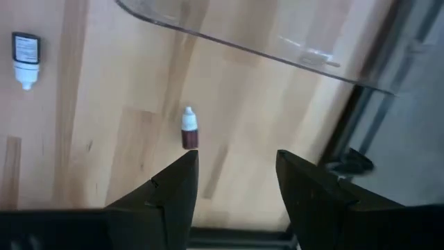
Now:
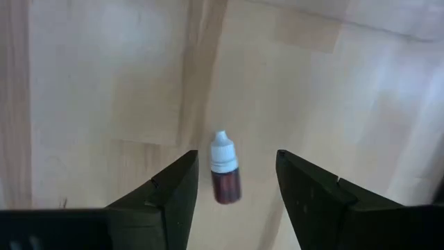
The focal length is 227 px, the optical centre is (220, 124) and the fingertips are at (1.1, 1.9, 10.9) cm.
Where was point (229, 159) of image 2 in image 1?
[192, 123]
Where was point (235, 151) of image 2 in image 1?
[196, 118]
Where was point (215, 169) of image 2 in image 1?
[184, 128]
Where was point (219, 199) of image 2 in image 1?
[185, 146]
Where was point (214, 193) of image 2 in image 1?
[182, 143]
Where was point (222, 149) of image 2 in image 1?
[188, 117]
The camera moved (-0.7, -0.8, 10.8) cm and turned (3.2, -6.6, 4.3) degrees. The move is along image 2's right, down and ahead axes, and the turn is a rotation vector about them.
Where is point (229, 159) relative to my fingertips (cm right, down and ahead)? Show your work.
In image 1: (192, 123)
Lens distortion: small
With the camera's turn undone = (192, 123) rotated by (-3.2, 6.6, -4.3) degrees = (219, 137)
Parallax in y = 137 - 159 = -22 px
Pixels from centre = 137 - 124 = 13 px
Depth = (focal length * move down - pixels from centre * move ahead) / parallax = (227 * (-0.8) - 13 * 10.8) / (-22) = (-181.6 - 140.4) / (-22) = -322 / (-22) = 14.6 cm
Right of the camera = (x - centre x) * depth / focal length = (229 - 220) * 14.6 / 227 = 0.6 cm
Down from the camera = (y - centre y) * depth / focal length = (159 - 124) * 14.6 / 227 = 2.3 cm
From the fingertips = (right, down, depth) - fingertips = (0.6, 2.3, 14.6) - (1.1, 1.9, 10.9) = (-0.5, 0.4, 3.7) cm
Between the fingers? no
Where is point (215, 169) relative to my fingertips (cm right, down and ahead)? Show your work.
In image 1: (184, 128)
Lens distortion: small
With the camera's turn undone = (184, 128) rotated by (-3.2, 6.6, -4.3) degrees = (211, 142)
Parallax in y = 142 - 169 = -27 px
Pixels from centre = 142 - 124 = 18 px
Depth = (focal length * move down - pixels from centre * move ahead) / parallax = (227 * (-0.8) - 18 * 10.8) / (-27) = (-181.6 - 194.4) / (-27) = -376 / (-27) = 13.9 cm
Right of the camera = (x - centre x) * depth / focal length = (215 - 220) * 13.9 / 227 = -0.3 cm
Down from the camera = (y - centre y) * depth / focal length = (169 - 124) * 13.9 / 227 = 2.8 cm
From the fingertips = (right, down, depth) - fingertips = (-0.3, 2.8, 13.9) - (1.1, 1.9, 10.9) = (-1.4, 0.9, 3.0) cm
Between the fingers? no
